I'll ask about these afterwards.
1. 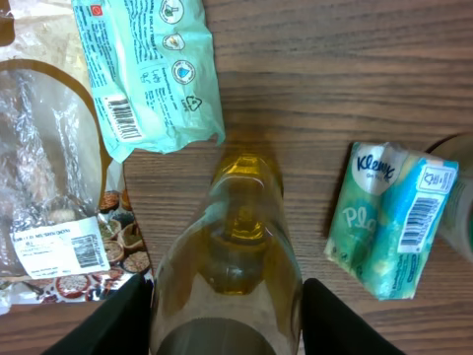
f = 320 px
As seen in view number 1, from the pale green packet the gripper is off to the right.
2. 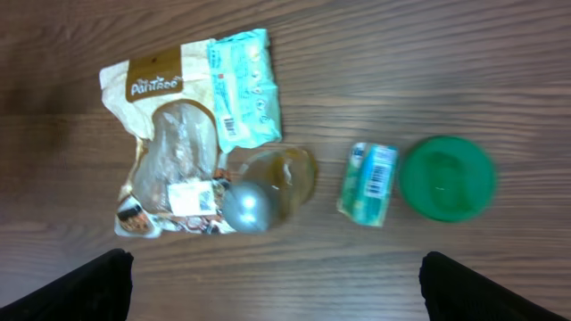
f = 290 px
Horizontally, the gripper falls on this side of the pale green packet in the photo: left
